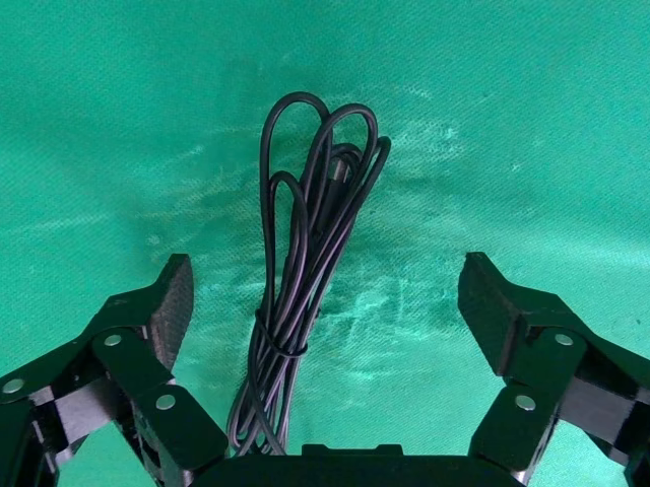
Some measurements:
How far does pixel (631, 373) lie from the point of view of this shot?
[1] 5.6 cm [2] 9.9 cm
2
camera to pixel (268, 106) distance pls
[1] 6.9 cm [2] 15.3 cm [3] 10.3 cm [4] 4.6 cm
2
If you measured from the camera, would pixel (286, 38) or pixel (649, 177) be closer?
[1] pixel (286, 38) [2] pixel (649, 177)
1
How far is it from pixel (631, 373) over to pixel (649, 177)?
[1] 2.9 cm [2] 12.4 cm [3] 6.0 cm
2
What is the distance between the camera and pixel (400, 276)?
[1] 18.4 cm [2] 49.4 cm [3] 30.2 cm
1
